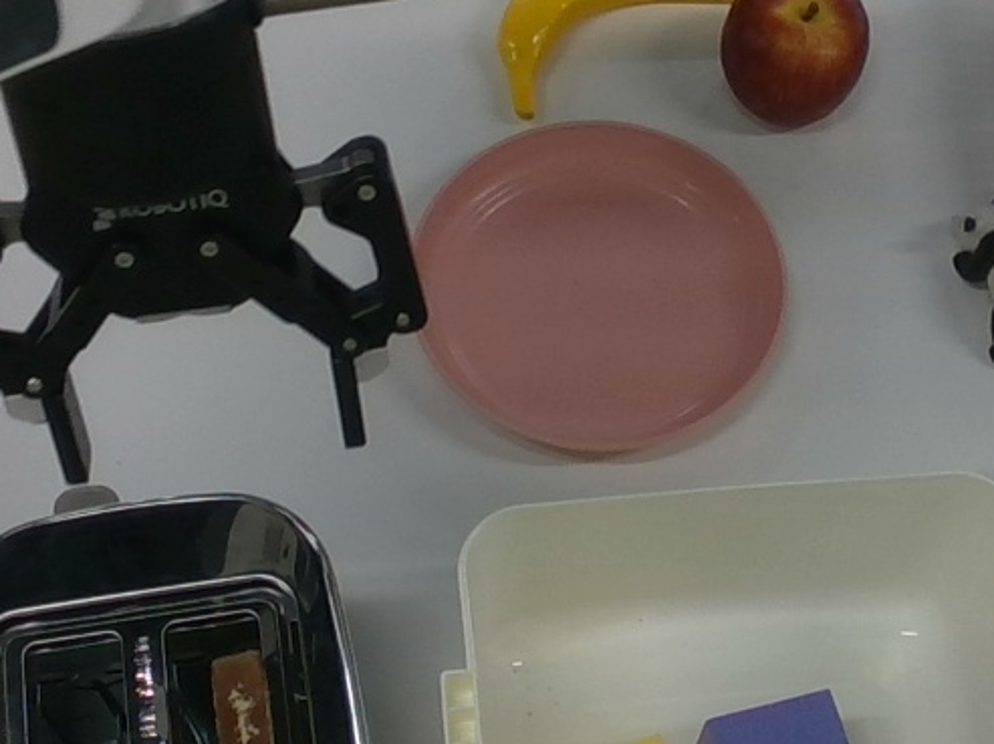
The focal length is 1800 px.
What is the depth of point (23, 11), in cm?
44.4
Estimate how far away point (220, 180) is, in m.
0.513
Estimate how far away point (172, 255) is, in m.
0.547
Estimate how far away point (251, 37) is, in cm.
51.0
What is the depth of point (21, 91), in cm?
49.5
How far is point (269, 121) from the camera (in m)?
0.531
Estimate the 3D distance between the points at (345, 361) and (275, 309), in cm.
3.3
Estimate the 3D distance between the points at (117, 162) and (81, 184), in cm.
1.4
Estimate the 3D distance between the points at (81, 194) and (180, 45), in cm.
5.3
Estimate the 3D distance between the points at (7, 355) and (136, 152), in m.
0.104
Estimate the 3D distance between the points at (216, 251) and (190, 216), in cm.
1.3
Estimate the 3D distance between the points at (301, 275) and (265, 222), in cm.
2.5
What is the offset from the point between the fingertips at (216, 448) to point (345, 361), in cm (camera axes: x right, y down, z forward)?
4.7, -2.8, -2.7
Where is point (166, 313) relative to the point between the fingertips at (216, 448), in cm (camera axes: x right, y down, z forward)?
-0.7, -4.1, -4.7
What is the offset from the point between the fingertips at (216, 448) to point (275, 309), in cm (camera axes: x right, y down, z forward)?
2.8, -4.3, -5.0
